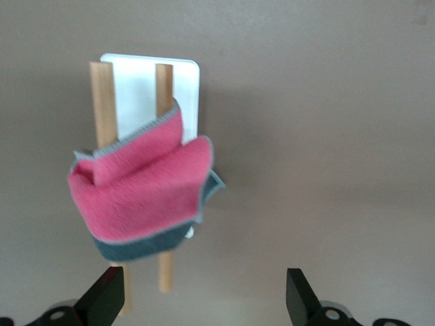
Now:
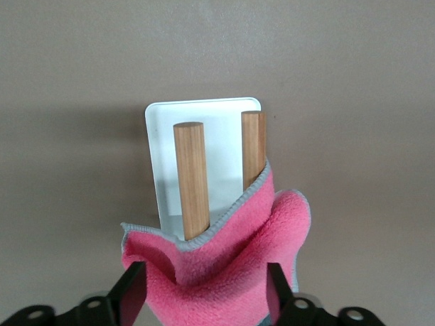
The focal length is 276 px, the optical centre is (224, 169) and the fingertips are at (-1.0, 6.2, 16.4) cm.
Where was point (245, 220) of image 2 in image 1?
[150, 146]
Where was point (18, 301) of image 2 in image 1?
out of view
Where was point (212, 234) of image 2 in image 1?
[117, 147]
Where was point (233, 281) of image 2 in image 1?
[130, 185]
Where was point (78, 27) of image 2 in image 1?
out of view
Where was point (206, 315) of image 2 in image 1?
[107, 206]
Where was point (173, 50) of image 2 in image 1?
[128, 10]
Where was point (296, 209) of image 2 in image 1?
[197, 147]
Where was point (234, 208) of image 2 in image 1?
[139, 133]
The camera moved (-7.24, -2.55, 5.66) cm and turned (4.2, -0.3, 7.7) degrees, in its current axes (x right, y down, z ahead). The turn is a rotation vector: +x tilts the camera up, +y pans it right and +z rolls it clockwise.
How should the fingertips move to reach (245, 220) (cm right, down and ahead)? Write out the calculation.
Same point in image 1: (150, 146)
Lens distortion: small
Corrected for the turn = (150, 146) rotated by (-4.2, 0.3, -7.7) degrees = (151, 176)
Shift in x = 151 - 245 = -94 px
Pixels from centre = 151 - 224 = -73 px
Depth = (focal length * move right - pixels from centre * move ahead) / shift = (276 * (-7.24) - (-73) * 5.66) / (-94) = (-1998.24 - (-413.18)) / (-94) = -1585.06 / (-94) = 16.9 cm
Right of the camera = (x - centre x) * depth / focal length = (245 - 224) * 16.9 / 276 = 1.3 cm
Down from the camera = (y - centre y) * depth / focal length = (220 - 169) * 16.9 / 276 = 3.1 cm
Offset = (right, down, depth) - fingertips = (1.3, 3.1, 16.9) - (-1.0, 6.2, 16.4) = (2.3, -3.1, 0.5) cm
If I closed now, would that point be between the fingertips? no
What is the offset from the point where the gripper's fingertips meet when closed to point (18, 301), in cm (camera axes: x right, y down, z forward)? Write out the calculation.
Same point in image 1: out of view, so can't triangulate
Estimated depth: about 28.8 cm
Right of the camera: about -21.7 cm
Down from the camera: about 13.9 cm
Offset = (right, down, depth) - fingertips = (-21.7, 13.9, 28.8) - (-1.0, 6.2, 16.4) = (-20.7, 7.7, 12.4) cm
If I closed now, would that point be between the fingertips? no
